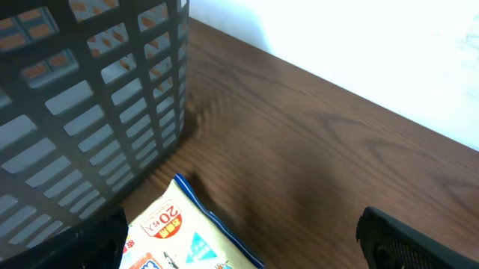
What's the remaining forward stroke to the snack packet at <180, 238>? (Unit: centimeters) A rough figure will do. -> ~10 centimetres
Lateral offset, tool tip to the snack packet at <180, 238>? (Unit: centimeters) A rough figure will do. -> Left 6 centimetres
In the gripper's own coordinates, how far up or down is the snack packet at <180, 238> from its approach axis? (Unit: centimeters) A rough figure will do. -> Down 13 centimetres
